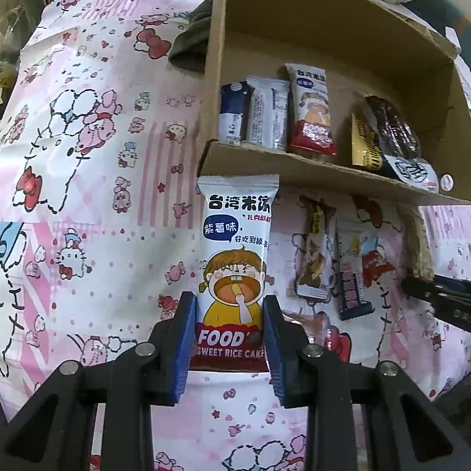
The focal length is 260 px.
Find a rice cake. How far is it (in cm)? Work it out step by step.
Position in the image: (235, 270)
Edges: (199, 271), (265, 274)
Size in the image = √((265 − 199)² + (274 − 271)²) = 66 px
Actual size ≈ 3.1 cm
Depth = focal length × actual size / size in the image = 260 × 3.1 / 66 = 12.2 cm
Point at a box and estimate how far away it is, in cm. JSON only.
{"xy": [310, 165], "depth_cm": 13.3}
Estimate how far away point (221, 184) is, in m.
0.13
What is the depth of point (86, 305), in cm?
16.6
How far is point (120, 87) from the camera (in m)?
0.21
